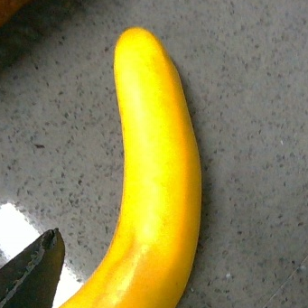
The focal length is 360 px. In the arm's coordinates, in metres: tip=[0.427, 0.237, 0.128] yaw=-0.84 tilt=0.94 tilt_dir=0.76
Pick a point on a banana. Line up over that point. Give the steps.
Banana: at (155, 207)
Going straight down, the gripper lands at: (190, 266)
Gap right in the image ~ -0.016 m
Gap up in the image ~ 0.024 m
Image right, in the arm's axes = (cos(yaw), sin(yaw)) = (cos(-0.84), sin(-0.84)) = (0.667, -0.745)
Image up, in the arm's axes = (-sin(yaw), cos(yaw)) = (0.745, 0.667)
Move = gap right * image right + gap up * image up = -0.016 * (0.667, -0.745) + 0.024 * (0.745, 0.667) = (0.007, 0.028) m
Target = tip + move = (0.427, 0.237) + (0.007, 0.028) = (0.434, 0.265) m
Distance to move = sqrt(0.007**2 + 0.028**2) = 0.029 m
Lined up before the move (within 0.02 m)? 0.029 >= 0.02, so no
